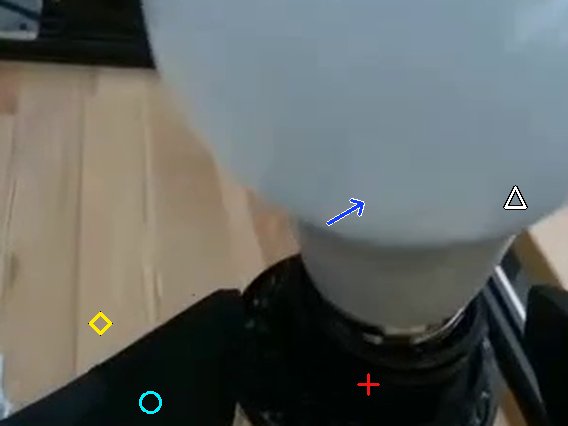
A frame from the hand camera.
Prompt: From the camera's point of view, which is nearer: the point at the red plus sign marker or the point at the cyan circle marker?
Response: the point at the cyan circle marker

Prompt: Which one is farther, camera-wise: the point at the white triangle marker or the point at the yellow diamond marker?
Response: the point at the yellow diamond marker

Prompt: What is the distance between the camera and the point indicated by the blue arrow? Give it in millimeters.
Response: 70 millimeters

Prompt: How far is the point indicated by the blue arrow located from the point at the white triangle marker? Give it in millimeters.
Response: 17 millimeters

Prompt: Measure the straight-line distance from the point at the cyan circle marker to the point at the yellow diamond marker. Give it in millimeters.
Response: 307 millimeters

